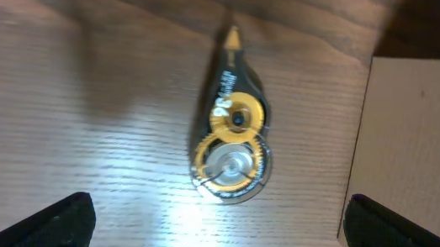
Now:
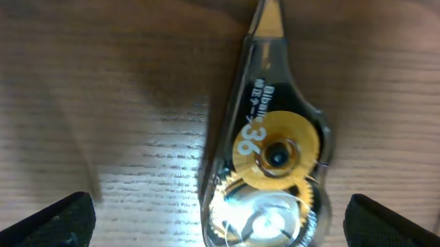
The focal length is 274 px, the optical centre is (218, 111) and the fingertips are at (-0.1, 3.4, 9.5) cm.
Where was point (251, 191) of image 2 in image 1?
[222, 145]
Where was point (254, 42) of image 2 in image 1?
[224, 51]
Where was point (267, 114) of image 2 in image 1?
[232, 93]
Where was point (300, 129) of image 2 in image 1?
[251, 104]
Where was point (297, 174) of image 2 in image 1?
[250, 132]
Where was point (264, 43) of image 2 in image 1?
[230, 52]
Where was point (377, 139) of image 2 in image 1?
[301, 119]
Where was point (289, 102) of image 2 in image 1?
[245, 87]
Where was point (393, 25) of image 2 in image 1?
[305, 48]
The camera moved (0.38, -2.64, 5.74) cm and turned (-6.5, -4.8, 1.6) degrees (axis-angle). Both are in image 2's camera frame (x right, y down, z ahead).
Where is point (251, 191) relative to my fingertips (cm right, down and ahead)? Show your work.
Match in image 1: (222, 145)
Lens distortion: small
Corrected for the turn = (222, 145) rotated by (6.5, 4.8, -1.6) degrees = (245, 113)
Disparity in y = 113 − 191 = -78 px
Pixels from centre = 113 − 111 = 2 px
Depth = (focal length × move down − pixels from centre × move ahead) ÷ disparity = (274 × (-2.64) − 2 × 5.74) ÷ (-78) = (-723.36 − 11.48) ÷ (-78) = -734.84 ÷ (-78) = 9.4 cm
Right of the camera = (x − centre x) × depth ÷ focal length = (251 − 218) × 9.4 ÷ 274 = 1.1 cm
Down from the camera = (y − centre y) × depth ÷ focal length = (191 − 111) × 9.4 ÷ 274 = 2.7 cm
Offset = (right, down, depth) − fingertips = (1.1, 2.7, 9.4) − (-0.1, 3.4, 9.5) = (1.2, -0.7, -0.1) cm
Between the fingers? yes
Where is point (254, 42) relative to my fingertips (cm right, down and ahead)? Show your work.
Match in image 1: (224, 51)
Lens distortion: small
Corrected for the turn = (224, 51) rotated by (6.5, 4.8, -1.6) degrees = (245, 17)
Disparity in y = 17 − 42 = -25 px
Pixels from centre = 17 − 111 = -94 px
Depth = (focal length × move down − pixels from centre × move ahead) ÷ disparity = (274 × (-2.64) − (-94) × 5.74) ÷ (-25) = (-723.36 − (-539.56)) ÷ (-25) = -183.8 ÷ (-25) = 7.4 cm
Right of the camera = (x − centre x) × depth ÷ focal length = (254 − 218) × 7.4 ÷ 274 = 1.0 cm
Down from the camera = (y − centre y) × depth ÷ focal length = (42 − 111) × 7.4 ÷ 274 = -1.9 cm
Offset = (right, down, depth) − fingertips = (1.0, -1.9, 7.4) − (-0.1, 3.4, 9.5) = (1.1, -5.3, -2.1) cm
Between the fingers? no
